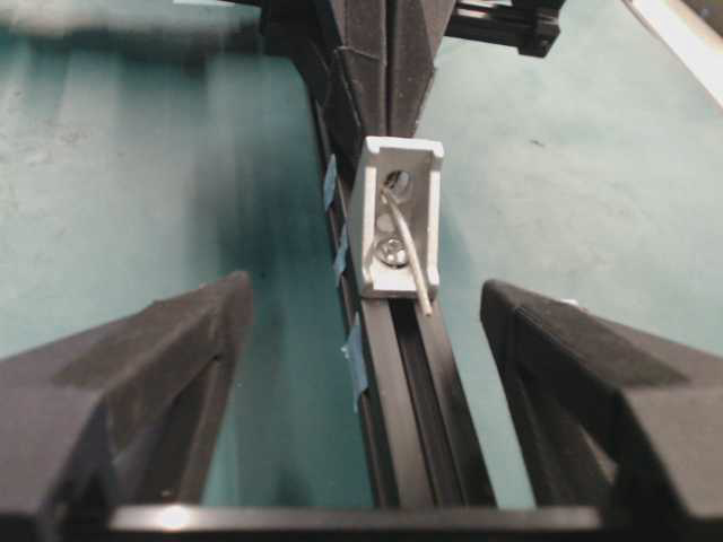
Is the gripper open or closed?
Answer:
The gripper is open, with a wide gap between its two fingers.
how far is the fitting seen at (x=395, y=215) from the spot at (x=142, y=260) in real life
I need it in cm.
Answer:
Somewhere around 8.3cm.
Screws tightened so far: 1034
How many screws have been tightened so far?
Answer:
1034 screws
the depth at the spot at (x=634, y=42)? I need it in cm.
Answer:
About 39.2cm from the camera.
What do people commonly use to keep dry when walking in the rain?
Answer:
An umbrella or raincoat
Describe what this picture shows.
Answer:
A gripper's two dark fingers are spread on either side of a black rail that has a pale, box-shaped fitting with a screw and a thin light strand on it, above a greenish surface.
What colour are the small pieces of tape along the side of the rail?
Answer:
The pieces of tape are blue.
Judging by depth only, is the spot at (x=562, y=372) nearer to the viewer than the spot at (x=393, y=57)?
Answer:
Yes
